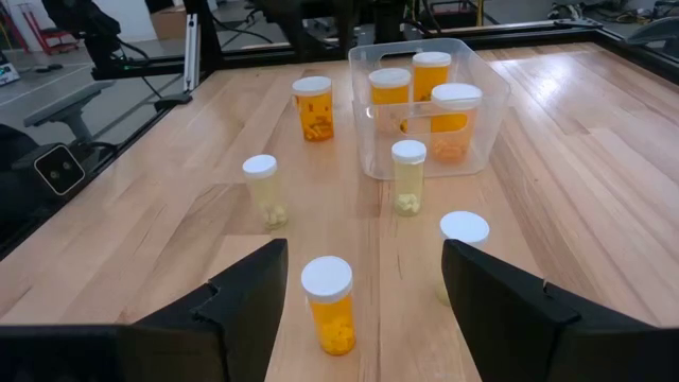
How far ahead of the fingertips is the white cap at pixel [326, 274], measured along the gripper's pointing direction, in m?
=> 0.046 meters
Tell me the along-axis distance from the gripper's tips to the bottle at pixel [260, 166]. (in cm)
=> 15.8 centimeters
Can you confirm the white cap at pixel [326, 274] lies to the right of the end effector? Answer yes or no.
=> no
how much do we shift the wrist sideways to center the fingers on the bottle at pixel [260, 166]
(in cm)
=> 7.0 centimeters left
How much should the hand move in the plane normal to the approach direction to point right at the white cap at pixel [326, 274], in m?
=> 0.016 meters left; 0.040 meters down
